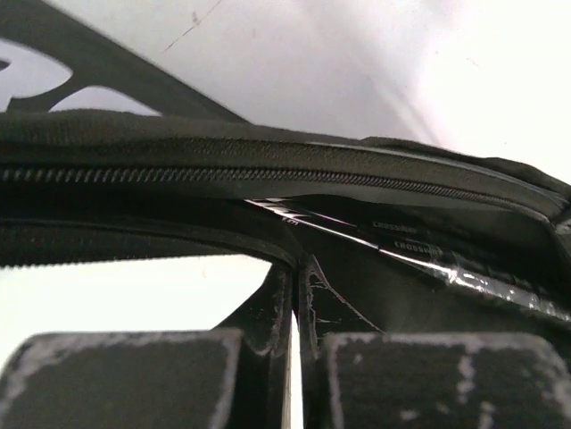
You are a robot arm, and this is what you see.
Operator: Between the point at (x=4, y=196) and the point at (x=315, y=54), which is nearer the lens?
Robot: point at (x=4, y=196)
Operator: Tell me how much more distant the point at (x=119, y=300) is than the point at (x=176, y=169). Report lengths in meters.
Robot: 0.13
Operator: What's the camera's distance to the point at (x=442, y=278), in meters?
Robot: 0.19
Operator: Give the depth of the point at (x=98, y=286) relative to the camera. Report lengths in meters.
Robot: 0.22
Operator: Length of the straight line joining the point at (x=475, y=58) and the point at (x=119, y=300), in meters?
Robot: 0.32
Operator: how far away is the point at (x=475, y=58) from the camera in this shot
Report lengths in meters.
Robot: 0.31
